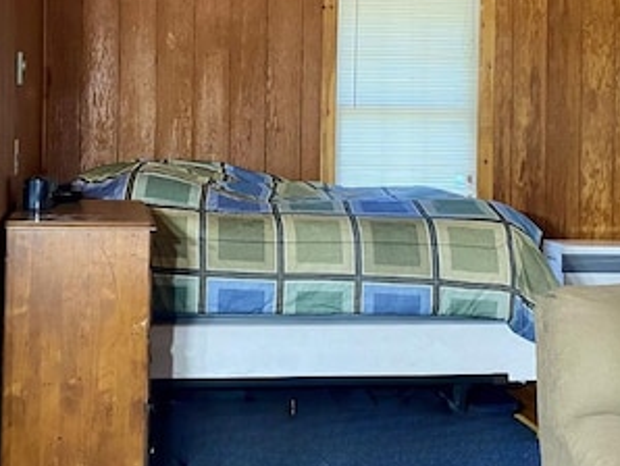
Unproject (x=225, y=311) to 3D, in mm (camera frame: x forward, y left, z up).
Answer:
(3242, 322, -290)

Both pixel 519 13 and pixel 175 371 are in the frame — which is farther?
pixel 519 13

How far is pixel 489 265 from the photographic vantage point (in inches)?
134

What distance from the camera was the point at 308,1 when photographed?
4397 mm

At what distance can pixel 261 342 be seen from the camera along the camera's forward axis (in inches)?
130

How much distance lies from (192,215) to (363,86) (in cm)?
162

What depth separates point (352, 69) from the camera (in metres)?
4.51

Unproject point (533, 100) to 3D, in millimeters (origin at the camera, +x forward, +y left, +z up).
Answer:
(4710, -1214, 730)

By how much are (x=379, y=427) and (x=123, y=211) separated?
5.48 feet

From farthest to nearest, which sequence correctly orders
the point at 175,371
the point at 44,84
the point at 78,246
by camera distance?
the point at 44,84 > the point at 175,371 > the point at 78,246

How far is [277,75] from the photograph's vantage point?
4425 mm

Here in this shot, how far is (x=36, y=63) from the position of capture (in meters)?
3.68

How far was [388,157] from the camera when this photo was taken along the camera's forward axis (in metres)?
4.60

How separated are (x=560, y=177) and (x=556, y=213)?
7.8 inches

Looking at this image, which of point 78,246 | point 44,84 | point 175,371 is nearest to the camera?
point 78,246

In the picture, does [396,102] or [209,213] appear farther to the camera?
[396,102]

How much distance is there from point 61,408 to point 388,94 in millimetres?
2776

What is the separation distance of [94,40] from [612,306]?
292cm

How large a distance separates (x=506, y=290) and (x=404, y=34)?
5.71 ft

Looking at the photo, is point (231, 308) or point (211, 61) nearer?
point (231, 308)

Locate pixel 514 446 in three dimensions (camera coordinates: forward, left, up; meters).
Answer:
(3.61, -0.81, -0.84)

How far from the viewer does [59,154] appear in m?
4.23

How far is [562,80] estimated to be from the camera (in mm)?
4735
